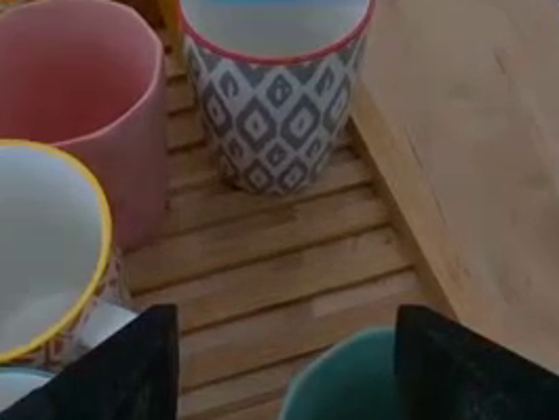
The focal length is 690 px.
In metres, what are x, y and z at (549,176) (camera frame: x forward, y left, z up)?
(0.381, -0.146, 0.018)

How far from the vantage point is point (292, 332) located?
1.065 ft

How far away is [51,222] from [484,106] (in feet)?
0.860

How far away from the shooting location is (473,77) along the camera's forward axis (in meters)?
0.424

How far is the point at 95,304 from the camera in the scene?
0.708 ft

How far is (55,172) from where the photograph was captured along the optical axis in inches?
9.64

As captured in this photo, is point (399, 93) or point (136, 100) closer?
point (136, 100)

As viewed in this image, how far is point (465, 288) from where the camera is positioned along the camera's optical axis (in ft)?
1.065

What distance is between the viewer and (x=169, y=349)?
0.093m

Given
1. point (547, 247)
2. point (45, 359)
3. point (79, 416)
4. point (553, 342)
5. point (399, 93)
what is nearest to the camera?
point (79, 416)

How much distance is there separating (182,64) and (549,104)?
0.220 meters

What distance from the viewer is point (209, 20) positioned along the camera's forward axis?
0.287 m

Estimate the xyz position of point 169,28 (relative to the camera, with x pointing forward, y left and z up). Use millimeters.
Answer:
(403, 65, 107)

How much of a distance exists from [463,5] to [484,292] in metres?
0.214

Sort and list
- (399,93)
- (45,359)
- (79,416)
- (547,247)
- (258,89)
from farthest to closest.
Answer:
(399,93) > (547,247) > (258,89) > (45,359) > (79,416)

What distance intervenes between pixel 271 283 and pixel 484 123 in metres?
0.163

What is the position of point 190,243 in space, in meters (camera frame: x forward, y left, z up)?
(0.350, 0.046, -0.017)

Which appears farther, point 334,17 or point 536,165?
point 536,165

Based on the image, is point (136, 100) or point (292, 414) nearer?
point (292, 414)

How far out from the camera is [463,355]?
0.087m

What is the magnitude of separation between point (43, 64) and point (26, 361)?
0.163 meters

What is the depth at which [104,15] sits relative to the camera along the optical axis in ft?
0.994

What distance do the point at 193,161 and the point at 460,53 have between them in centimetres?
18.4
